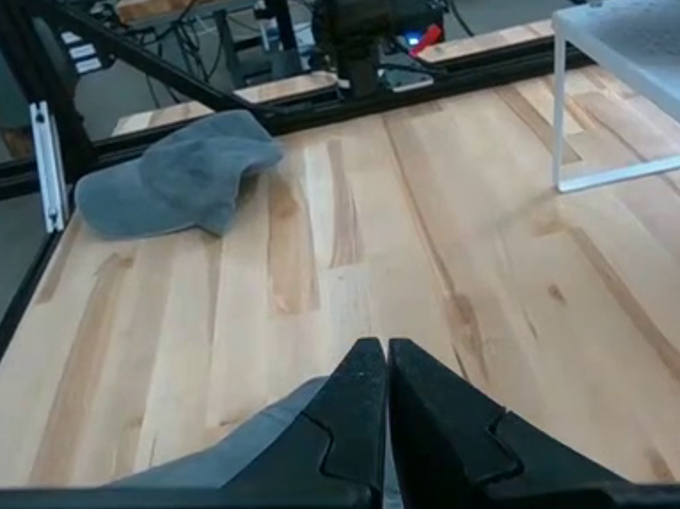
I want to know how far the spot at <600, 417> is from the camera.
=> 33.6 centimeters.
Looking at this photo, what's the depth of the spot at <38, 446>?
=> 40.0 centimeters.
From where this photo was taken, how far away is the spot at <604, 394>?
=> 34.8 centimeters.
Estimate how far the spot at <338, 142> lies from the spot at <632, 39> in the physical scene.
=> 36.6 centimeters.
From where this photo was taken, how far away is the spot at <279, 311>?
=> 46.5 centimeters.
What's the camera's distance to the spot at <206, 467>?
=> 30.4 centimeters.
